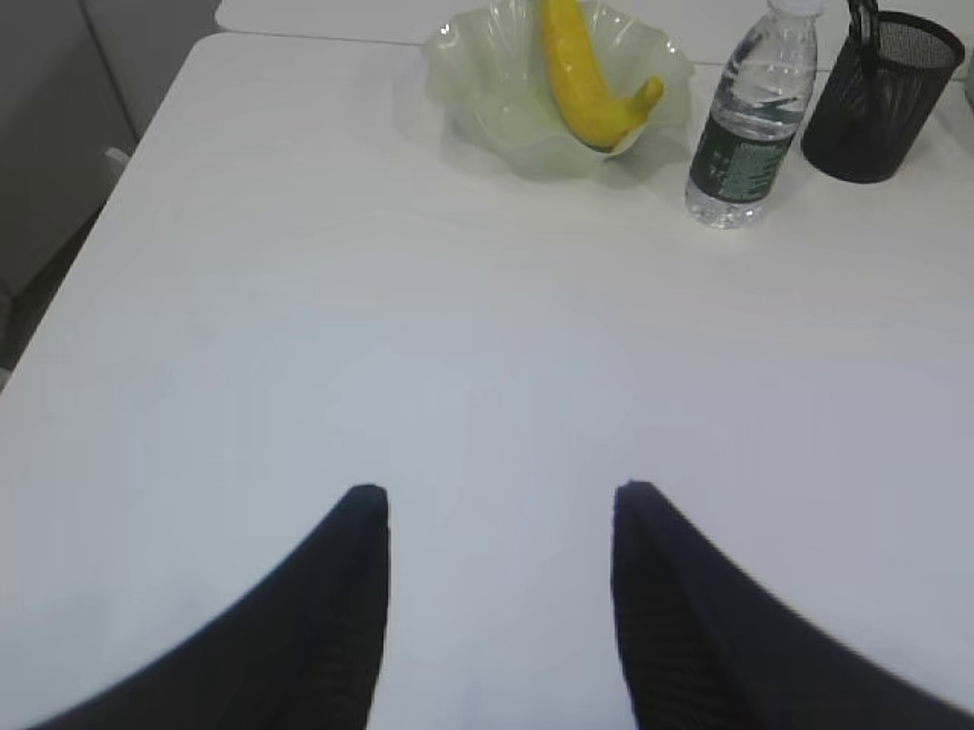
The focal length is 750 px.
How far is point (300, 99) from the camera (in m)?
0.638
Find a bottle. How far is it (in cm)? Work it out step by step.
Pixel: (763, 95)
Edges: (715, 95), (800, 124)
Apparent span = sqrt((800 - 715)^2 + (124 - 95)^2) = 90 px
Actual span ≈ 5.9 cm
Depth = focal length * actual span / apparent span = 750 * 5.9 / 90 = 49.2 cm
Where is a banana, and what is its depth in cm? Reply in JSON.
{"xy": [600, 117], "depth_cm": 57.8}
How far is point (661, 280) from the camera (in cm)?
52.4
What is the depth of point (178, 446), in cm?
42.2
